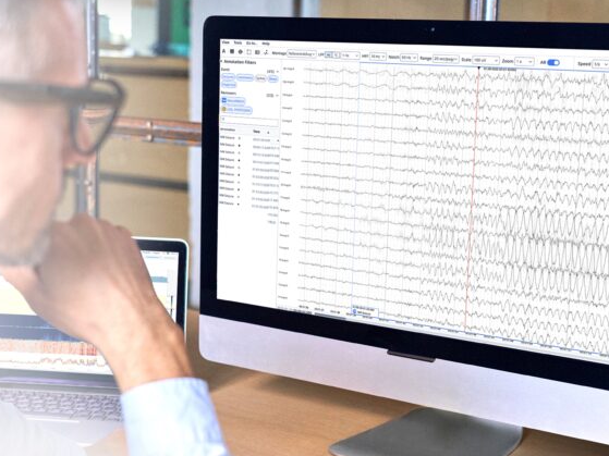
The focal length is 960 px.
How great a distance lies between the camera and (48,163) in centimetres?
28

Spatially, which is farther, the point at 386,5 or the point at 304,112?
the point at 386,5

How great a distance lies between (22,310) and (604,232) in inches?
18.4

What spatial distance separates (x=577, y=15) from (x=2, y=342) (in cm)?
136

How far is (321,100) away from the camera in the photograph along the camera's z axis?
2.72 ft

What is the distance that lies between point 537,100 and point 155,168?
423 mm

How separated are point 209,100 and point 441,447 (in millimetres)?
379

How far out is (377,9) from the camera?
171 centimetres

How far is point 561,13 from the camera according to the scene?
1.63 metres

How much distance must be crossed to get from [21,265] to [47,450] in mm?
95

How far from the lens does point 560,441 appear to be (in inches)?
34.3

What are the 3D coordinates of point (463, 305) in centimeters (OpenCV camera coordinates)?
(13, 6, 79)

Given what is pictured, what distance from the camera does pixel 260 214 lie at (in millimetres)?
876

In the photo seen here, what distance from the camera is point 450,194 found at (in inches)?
30.9

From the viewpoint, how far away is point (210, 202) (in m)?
0.91

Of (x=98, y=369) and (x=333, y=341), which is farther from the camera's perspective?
(x=333, y=341)

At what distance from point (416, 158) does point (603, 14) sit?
0.97 m

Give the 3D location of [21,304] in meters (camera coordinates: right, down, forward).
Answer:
(-0.13, 0.03, 0.43)

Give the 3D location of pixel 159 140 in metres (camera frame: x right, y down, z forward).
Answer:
(-0.06, -0.04, 0.42)

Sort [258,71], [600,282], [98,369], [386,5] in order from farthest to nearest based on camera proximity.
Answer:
[386,5], [258,71], [600,282], [98,369]

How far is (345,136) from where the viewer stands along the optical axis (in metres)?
0.82

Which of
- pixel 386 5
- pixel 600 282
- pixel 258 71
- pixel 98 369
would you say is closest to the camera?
pixel 98 369

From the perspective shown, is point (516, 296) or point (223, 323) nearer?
point (516, 296)
